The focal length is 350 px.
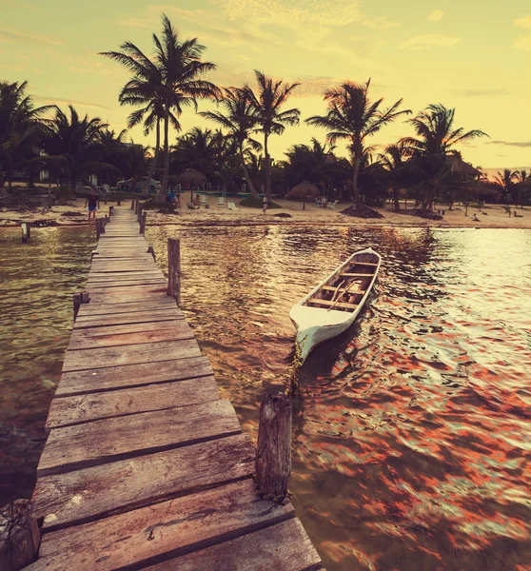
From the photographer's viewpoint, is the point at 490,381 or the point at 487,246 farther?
the point at 487,246

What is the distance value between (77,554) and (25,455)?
8.05ft

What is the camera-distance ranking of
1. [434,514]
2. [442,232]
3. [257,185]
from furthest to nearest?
[257,185], [442,232], [434,514]

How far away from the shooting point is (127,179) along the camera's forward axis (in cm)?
4544

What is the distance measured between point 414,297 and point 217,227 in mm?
17030

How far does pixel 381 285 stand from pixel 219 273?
5.63m

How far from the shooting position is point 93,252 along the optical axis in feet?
34.3

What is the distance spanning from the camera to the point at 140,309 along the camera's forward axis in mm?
6078

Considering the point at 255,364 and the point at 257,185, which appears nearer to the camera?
the point at 255,364

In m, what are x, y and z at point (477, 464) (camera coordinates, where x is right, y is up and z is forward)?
(2.45, -2.08, 4.10)

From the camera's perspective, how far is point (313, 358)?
21.4ft

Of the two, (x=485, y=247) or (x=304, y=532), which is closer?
(x=304, y=532)

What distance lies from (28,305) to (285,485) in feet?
27.5

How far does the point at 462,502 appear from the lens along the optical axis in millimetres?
3580

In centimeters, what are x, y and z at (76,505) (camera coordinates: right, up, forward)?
(-122, -143, 229)

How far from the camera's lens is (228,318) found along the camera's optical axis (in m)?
8.32

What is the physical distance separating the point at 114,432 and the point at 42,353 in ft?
13.3

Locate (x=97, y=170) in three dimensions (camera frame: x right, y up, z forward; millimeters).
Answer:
(-17290, 11804, 36406)

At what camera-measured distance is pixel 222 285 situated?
1106cm

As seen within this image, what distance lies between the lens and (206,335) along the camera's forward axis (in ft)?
24.1

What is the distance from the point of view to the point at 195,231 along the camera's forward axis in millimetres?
22734

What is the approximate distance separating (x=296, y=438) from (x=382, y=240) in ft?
68.6

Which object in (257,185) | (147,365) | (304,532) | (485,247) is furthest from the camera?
(257,185)
